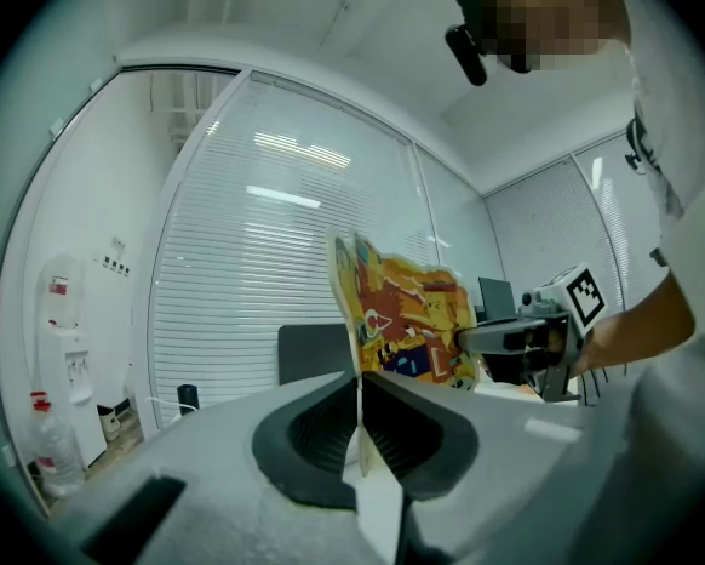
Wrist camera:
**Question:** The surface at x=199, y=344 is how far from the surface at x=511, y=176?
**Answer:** ~110.3 in.

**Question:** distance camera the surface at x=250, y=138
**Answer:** ~23.2 in.

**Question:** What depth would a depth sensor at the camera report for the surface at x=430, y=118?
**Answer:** ~66.2 in.

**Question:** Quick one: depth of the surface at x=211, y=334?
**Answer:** ~17.4 in.

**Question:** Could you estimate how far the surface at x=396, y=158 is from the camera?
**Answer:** ~41.8 in.

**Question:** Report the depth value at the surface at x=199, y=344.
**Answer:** ~16.4 in.

